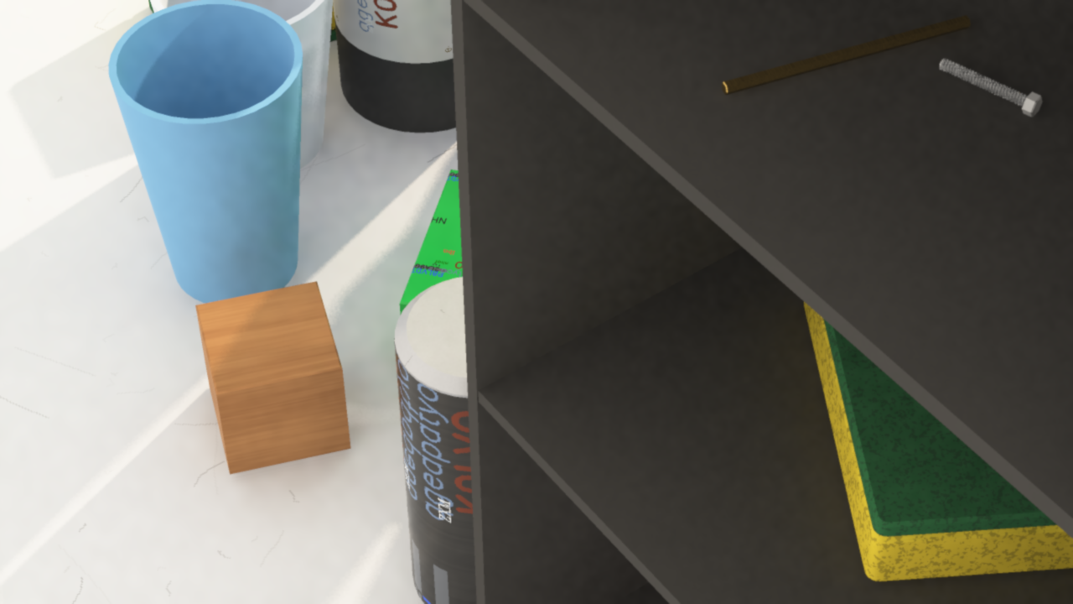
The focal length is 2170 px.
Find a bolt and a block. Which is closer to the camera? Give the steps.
Bolt: at (994, 87), depth ≈ 50.6 cm
Block: at (274, 377), depth ≈ 79.9 cm
Depths: 50.6 < 79.9
Answer: bolt
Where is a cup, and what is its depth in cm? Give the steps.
Position in the image: (219, 162)
Edge pixels: (138, 164), (300, 131)
Apparent size = √((300 - 138)² + (164 - 131)²) = 165 px
Physical size ≈ 6.3 cm
Depth = focal length × physical size / apparent size = 2170 × 6.3 / 165 = 82.9 cm
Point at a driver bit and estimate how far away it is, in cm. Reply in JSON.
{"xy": [845, 54], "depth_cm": 51.5}
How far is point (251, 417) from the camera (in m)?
0.808
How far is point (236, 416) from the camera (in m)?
0.805
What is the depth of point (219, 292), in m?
0.882
